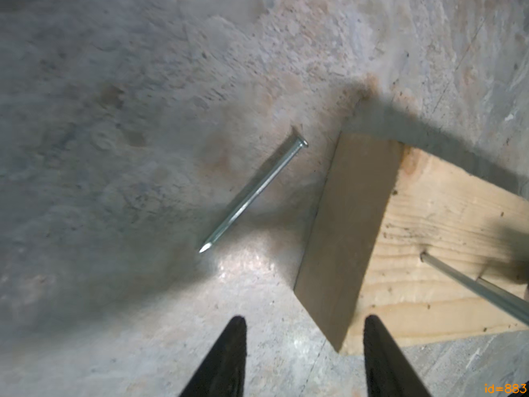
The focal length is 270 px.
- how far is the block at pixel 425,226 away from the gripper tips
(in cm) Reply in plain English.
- About 5.9 cm.
